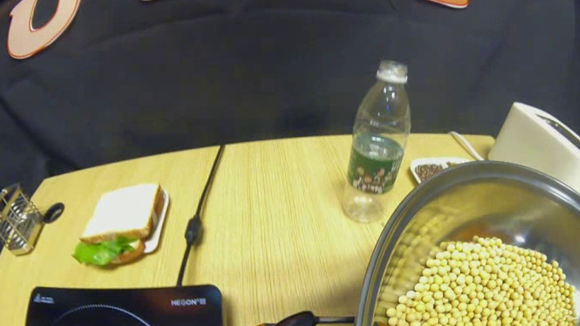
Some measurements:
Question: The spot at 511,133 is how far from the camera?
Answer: 14.9in

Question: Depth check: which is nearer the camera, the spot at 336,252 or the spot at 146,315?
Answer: the spot at 146,315

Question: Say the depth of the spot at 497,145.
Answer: 16.6in

